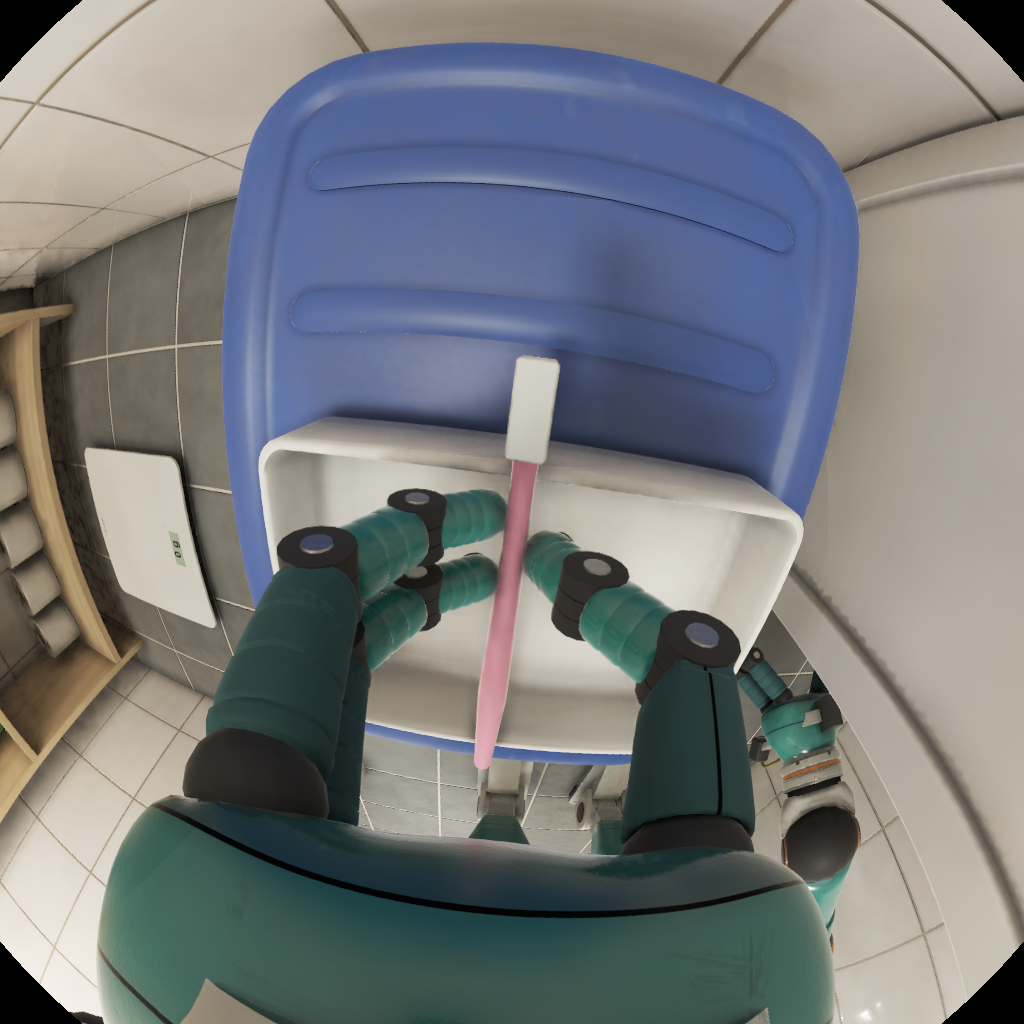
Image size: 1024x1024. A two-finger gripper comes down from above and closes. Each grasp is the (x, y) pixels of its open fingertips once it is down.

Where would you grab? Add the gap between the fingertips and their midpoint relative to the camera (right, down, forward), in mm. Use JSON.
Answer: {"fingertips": [[477, 391], [585, 407]], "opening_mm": 33, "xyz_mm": [6, -34, 118]}

